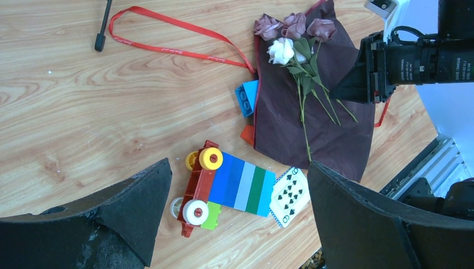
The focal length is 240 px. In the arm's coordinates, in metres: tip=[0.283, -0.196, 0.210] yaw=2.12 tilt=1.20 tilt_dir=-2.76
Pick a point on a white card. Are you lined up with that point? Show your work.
White card: pixel (290, 194)
Where the gripper would land if lowered vertically: (178, 186)
Gap right in the image ≈ 0.183 m
Gap up in the image ≈ -0.006 m
Image right, in the arm's axes = (cos(yaw), sin(yaw)) = (cos(2.12), sin(2.12)) = (-0.522, 0.853)
Image up, in the arm's axes = (-sin(yaw), cos(yaw)) = (-0.853, -0.522)
Move = gap right × image right + gap up × image up = 0.183 × (-0.522, 0.853) + (-0.006) × (-0.853, -0.522) = (-0.090, 0.159) m
New position = tip + move = (0.283, -0.196) + (-0.090, 0.159) = (0.193, -0.037) m
Length of the move = √((-0.090)² + 0.159²) = 0.183 m
Lined up (within 0.02 m)? 0.183 ≥ 0.02, so no
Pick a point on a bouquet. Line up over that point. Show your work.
Bouquet: pixel (290, 51)
Where the gripper would land if lowered vertically: (178, 186)
Gap right in the image ≈ 0.153 m
Gap up in the image ≈ 0.218 m
Image right, in the arm's axes = (cos(yaw), sin(yaw)) = (cos(2.12), sin(2.12)) = (-0.522, 0.853)
Image up, in the arm's axes = (-sin(yaw), cos(yaw)) = (-0.853, -0.522)
Move = gap right × image right + gap up × image up = 0.153 × (-0.522, 0.853) + 0.218 × (-0.853, -0.522) = (-0.266, 0.017) m
New position = tip + move = (0.283, -0.196) + (-0.266, 0.017) = (0.017, -0.179) m
Length of the move = √((-0.266)² + 0.017²) = 0.267 m
Already lined up (within 0.02 m)? 0.267 ≥ 0.02, so no
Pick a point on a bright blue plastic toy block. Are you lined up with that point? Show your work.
Bright blue plastic toy block: pixel (246, 92)
Where the gripper would land if lowered vertically: (178, 186)
Gap right in the image ≈ 0.083 m
Gap up in the image ≈ 0.140 m
Image right, in the arm's axes = (cos(yaw), sin(yaw)) = (cos(2.12), sin(2.12)) = (-0.522, 0.853)
Image up, in the arm's axes = (-sin(yaw), cos(yaw)) = (-0.853, -0.522)
Move = gap right × image right + gap up × image up = 0.083 × (-0.522, 0.853) + 0.140 × (-0.853, -0.522) = (-0.163, -0.002) m
New position = tip + move = (0.283, -0.196) + (-0.163, -0.002) = (0.120, -0.198) m
Length of the move = √((-0.163)² + (-0.002)²) = 0.163 m
Lined up (within 0.02 m)? 0.163 ≥ 0.02, so no
